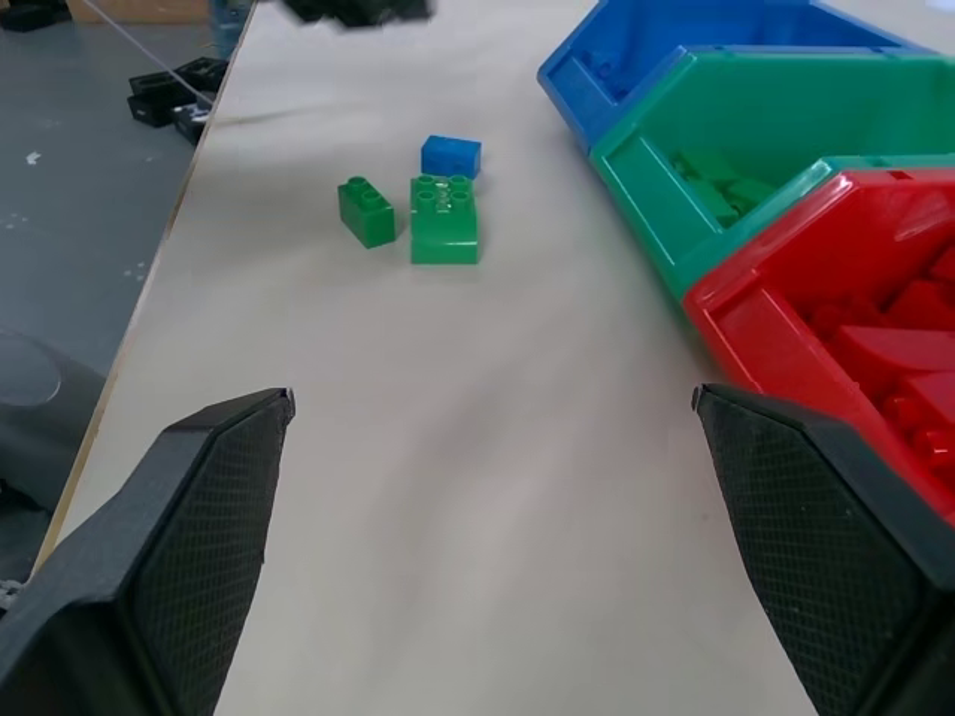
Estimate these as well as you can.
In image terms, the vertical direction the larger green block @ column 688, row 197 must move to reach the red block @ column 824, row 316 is down.
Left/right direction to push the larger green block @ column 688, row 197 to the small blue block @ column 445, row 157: left.
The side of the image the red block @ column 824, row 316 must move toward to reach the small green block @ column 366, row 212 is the left.
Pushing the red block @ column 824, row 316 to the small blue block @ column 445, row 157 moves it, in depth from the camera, farther
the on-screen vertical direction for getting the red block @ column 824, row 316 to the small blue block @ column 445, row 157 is up
